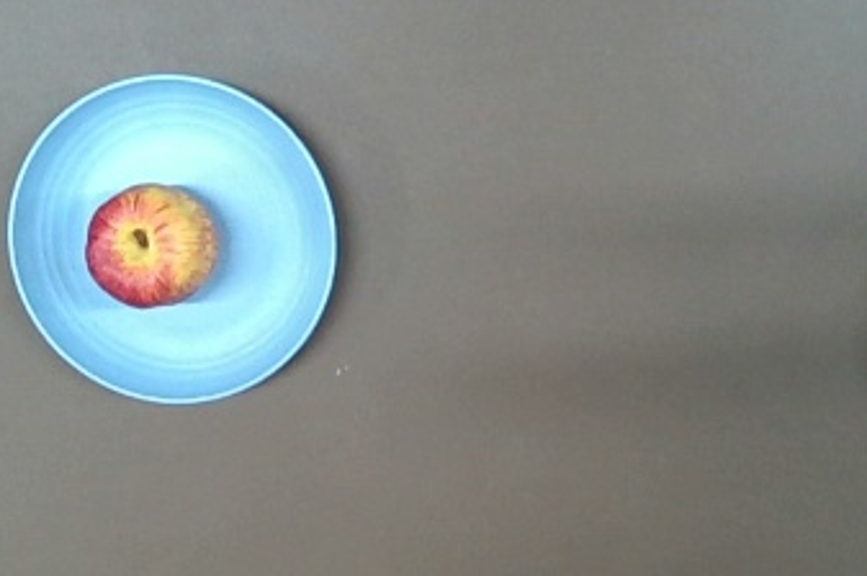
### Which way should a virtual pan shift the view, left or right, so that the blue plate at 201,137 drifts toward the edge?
right

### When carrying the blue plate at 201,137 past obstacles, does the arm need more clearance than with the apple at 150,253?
yes

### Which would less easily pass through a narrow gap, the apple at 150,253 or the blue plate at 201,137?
the blue plate

